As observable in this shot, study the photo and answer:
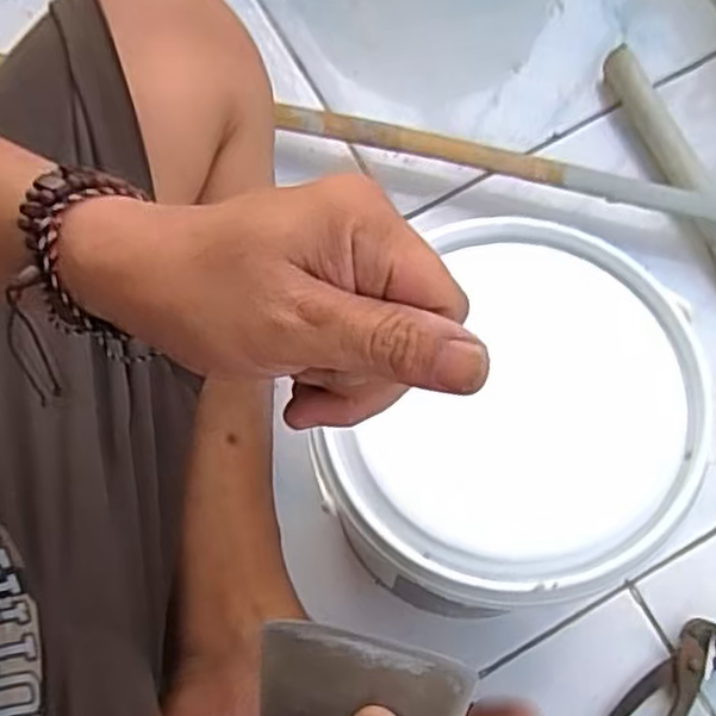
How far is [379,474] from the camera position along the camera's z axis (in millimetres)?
332

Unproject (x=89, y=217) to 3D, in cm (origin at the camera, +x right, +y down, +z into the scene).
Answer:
(-7.8, -3.8, 25.5)

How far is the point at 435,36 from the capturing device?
66.3 cm

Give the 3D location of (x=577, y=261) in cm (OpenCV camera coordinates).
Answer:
(10.3, -4.1, 38.0)

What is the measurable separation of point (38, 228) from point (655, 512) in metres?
0.254

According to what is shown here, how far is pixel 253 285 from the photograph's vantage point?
0.753ft

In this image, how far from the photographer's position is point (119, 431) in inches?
15.40

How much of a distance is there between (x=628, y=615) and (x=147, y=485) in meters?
0.311

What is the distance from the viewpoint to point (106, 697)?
0.345 meters

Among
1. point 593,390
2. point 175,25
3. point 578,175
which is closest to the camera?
point 593,390

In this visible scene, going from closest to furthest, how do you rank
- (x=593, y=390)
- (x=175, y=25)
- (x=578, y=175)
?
1. (x=593, y=390)
2. (x=175, y=25)
3. (x=578, y=175)

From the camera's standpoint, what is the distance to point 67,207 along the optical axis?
255 millimetres

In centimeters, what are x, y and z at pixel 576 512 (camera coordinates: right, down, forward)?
(9.4, 6.8, 33.0)

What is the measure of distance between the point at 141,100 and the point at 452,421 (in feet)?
0.747

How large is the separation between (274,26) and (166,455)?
388mm

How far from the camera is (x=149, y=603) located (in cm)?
40.4

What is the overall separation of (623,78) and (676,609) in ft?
1.253

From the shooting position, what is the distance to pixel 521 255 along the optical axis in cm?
38.2

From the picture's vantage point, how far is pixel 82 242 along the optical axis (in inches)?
9.82

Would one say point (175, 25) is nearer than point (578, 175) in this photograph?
Yes

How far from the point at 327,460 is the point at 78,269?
131 millimetres

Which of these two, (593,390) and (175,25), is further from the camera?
(175,25)

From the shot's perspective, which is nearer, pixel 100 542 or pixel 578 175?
pixel 100 542
